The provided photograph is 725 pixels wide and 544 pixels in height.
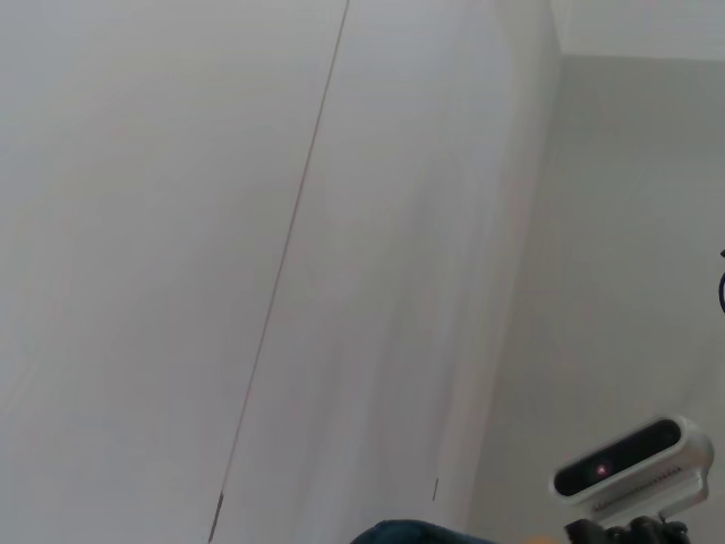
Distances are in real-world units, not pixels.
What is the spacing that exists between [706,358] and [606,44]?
78.9cm

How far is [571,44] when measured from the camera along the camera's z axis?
173.6 centimetres

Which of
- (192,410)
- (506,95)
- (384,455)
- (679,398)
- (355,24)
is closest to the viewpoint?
(192,410)

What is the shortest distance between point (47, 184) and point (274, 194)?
0.243 meters

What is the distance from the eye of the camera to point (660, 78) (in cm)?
164.3

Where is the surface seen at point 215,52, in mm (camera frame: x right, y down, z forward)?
(-107, -172, 536)

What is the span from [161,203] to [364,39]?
1.157 ft

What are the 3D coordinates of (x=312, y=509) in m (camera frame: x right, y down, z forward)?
(-0.049, 0.267, 0.791)

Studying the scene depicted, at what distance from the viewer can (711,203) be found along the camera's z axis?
1.534m

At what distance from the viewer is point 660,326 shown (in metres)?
1.503

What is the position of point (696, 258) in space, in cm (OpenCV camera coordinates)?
(74.2, -3.5, 151.6)

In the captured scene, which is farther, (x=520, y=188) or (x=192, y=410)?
(x=520, y=188)

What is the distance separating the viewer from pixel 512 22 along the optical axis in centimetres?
125.7

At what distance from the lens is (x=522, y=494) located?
1506 millimetres

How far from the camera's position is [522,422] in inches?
60.81

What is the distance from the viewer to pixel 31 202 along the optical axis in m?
0.409

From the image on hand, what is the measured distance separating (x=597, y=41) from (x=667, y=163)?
1.200 feet

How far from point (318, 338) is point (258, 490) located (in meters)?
0.167

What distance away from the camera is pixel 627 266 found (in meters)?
1.557

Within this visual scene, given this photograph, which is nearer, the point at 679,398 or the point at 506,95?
the point at 506,95

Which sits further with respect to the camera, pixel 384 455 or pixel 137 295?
pixel 384 455

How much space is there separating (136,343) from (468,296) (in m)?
0.842

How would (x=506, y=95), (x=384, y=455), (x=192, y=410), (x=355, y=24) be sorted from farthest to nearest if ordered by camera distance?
(x=506, y=95) > (x=384, y=455) > (x=355, y=24) > (x=192, y=410)
